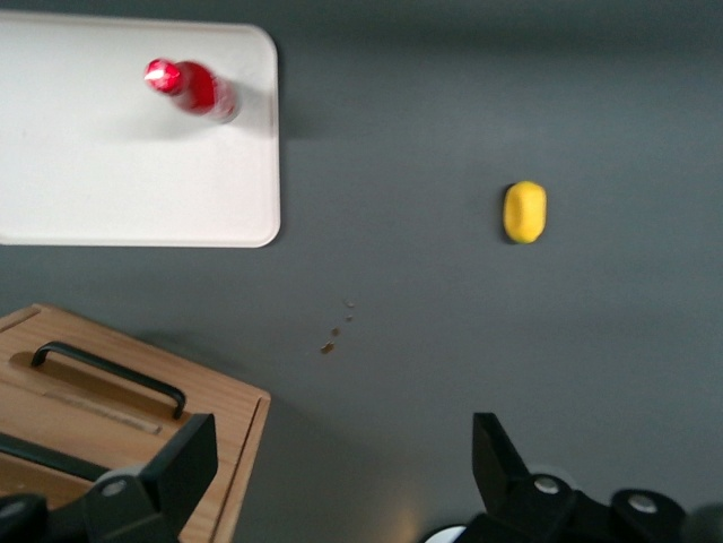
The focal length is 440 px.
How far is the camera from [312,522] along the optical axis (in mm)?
708

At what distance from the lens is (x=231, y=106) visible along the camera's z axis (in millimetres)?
508

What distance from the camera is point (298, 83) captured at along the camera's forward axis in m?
0.535

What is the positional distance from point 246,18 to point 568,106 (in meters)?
0.420

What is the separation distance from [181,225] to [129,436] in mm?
261

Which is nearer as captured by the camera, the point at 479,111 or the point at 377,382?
the point at 479,111

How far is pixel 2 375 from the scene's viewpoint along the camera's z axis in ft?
1.443

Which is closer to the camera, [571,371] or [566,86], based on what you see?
[566,86]

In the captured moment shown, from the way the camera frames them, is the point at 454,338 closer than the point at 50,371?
No

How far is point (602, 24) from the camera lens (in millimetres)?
545

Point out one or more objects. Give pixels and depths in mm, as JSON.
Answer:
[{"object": "tray", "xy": [114, 170], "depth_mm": 544}, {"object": "bottle", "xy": [193, 87], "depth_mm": 394}]

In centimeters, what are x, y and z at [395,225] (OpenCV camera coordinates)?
(3.9, -6.3, 59.2)

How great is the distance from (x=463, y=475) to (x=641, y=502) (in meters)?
0.692

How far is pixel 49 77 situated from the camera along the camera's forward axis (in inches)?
20.10

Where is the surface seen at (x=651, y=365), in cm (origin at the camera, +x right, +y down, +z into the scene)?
(45.0, 14.9, 68.2)

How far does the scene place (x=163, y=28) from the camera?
507 mm

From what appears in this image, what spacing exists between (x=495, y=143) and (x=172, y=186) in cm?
42.3

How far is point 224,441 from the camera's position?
0.502 m
